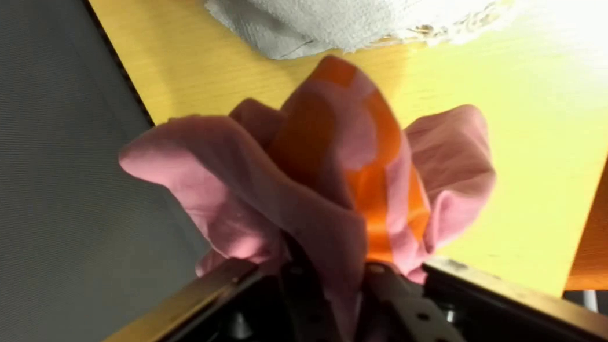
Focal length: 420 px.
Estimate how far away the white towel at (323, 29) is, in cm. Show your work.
Physical size ≈ 21.8 cm
Edge pixels: (230, 29), (485, 29)
Size in pixels = 485 - 230 = 255 px
Distance from the camera = focal length · physical size / size in pixels = 420 · 21.8 / 255 = 35.9 cm
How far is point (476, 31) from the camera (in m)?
0.344
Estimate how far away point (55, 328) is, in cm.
40.9
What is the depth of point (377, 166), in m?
0.136
